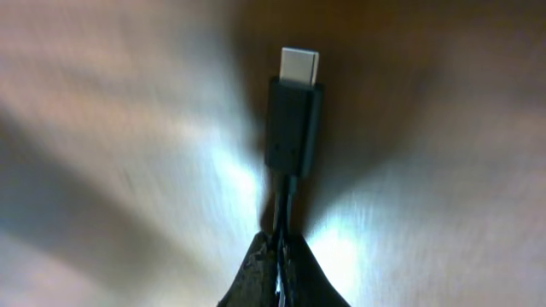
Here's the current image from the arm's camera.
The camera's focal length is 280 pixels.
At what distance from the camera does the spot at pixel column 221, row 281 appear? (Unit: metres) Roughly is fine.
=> Maybe 0.13 metres.
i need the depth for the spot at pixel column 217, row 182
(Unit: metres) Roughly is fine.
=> Close to 0.09 metres.
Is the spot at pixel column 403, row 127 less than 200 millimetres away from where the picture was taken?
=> yes
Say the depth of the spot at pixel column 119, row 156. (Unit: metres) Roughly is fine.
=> About 0.09 metres from the camera.
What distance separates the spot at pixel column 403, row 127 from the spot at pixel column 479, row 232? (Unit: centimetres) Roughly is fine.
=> It comes to 5 centimetres.
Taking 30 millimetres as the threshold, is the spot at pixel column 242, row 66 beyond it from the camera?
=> yes
